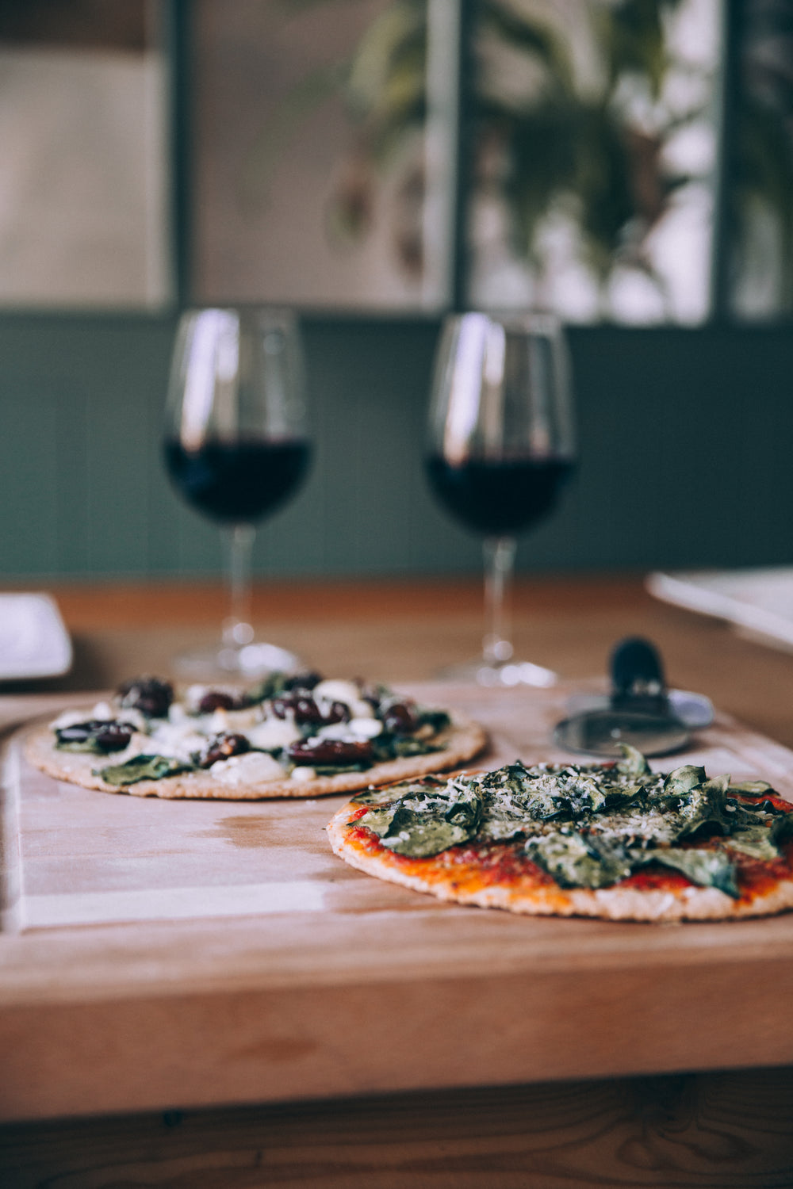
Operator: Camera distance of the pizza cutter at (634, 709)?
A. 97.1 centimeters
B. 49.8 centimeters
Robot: A
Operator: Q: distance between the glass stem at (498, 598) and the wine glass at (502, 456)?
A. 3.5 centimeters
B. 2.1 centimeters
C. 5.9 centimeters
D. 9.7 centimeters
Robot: D
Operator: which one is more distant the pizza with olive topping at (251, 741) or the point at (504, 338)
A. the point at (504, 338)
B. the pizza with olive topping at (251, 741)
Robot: A
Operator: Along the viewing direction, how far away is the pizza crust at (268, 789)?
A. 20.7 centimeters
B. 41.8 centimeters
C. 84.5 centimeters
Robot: C
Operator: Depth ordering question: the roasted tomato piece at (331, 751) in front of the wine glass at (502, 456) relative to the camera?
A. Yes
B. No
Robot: A
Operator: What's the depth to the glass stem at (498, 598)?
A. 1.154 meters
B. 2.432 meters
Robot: A
